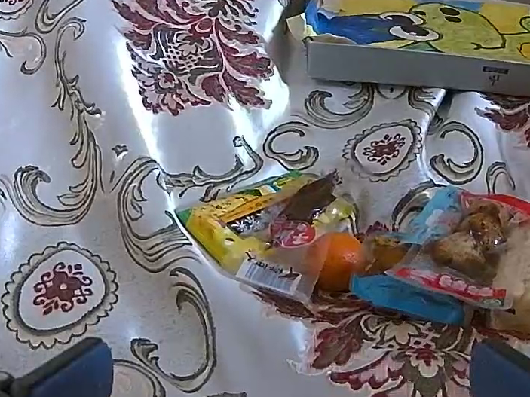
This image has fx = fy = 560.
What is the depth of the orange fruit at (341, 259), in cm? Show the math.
Real size ≈ 3.6 cm
Endpoints: (339, 291), (343, 232)
Size in pixels = √((343 - 339)² + (291 - 232)²) = 59 px
Depth = focal length · real size / size in pixels = 560 · 3.6 / 59 = 34.2 cm
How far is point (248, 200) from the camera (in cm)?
36.4
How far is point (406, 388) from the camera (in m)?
0.240
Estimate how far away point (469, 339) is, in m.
0.279
